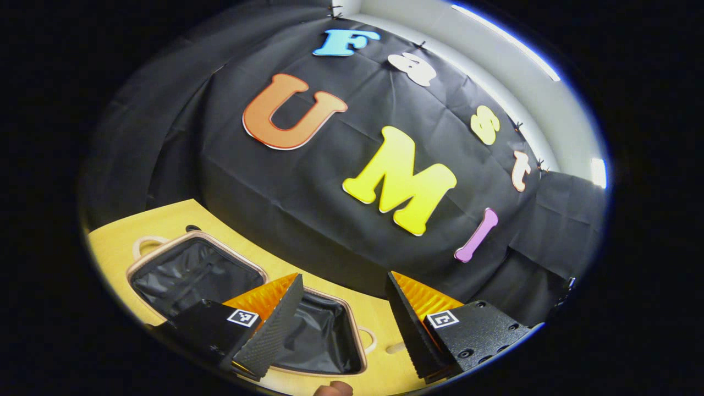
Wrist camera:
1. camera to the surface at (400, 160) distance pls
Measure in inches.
Somewhere near 20.2 in.
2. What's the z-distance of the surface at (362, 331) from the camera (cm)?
About 37.4 cm from the camera.
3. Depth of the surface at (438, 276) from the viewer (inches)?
Roughly 23.6 in from the viewpoint.
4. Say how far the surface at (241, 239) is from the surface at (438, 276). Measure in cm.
Best guess: 75.3 cm.
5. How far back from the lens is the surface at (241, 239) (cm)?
Its depth is about 45.8 cm.
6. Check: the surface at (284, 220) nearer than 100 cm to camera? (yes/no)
Yes.
